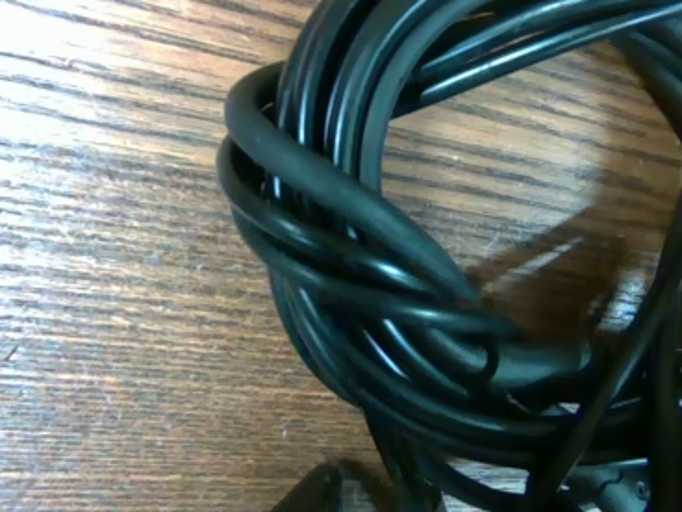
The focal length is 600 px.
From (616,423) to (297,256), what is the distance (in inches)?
1.99

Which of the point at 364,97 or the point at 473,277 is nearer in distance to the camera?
the point at 364,97

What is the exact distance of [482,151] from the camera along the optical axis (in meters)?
0.093

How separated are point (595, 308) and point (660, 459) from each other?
35 mm

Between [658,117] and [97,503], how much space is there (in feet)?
0.355

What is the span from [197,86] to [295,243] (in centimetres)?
2.8

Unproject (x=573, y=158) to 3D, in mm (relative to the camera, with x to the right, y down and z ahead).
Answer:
(39, -16, 96)

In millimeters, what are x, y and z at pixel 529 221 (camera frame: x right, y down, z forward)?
(31, -6, 97)

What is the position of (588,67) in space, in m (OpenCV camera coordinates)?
(0.040, -0.031, 0.094)

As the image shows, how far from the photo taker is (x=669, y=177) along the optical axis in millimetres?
99

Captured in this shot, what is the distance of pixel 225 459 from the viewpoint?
0.094m

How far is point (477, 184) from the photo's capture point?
9.4cm

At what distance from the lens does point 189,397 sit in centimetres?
9.2

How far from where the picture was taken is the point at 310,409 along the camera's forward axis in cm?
9.5

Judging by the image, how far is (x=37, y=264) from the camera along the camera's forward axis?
86 millimetres

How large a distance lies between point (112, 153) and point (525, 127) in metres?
0.060

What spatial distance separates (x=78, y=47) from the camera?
0.270 feet

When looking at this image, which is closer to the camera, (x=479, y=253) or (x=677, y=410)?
(x=677, y=410)

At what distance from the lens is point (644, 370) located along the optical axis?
0.081 m

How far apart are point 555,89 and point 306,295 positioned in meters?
0.053
